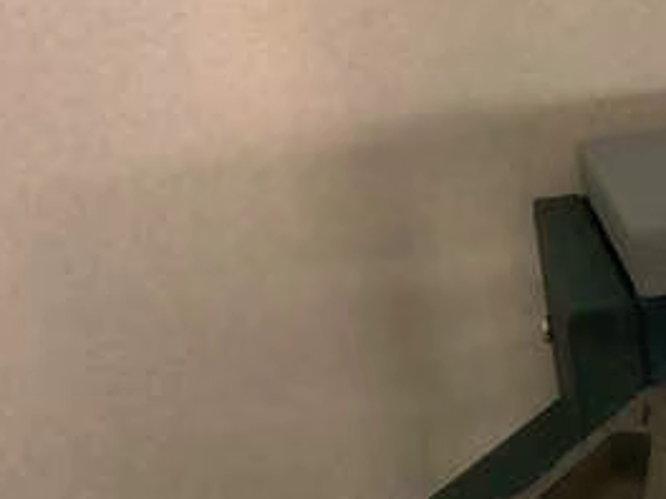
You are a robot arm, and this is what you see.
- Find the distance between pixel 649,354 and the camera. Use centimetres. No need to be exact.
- roughly 15 centimetres
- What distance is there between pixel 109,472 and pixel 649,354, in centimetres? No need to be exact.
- roughly 15 centimetres
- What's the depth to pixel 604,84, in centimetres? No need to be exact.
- roughly 23 centimetres
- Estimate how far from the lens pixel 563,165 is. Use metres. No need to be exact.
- roughly 0.23 metres
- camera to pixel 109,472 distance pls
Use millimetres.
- roughly 261 millimetres
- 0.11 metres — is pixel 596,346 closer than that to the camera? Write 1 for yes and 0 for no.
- 0
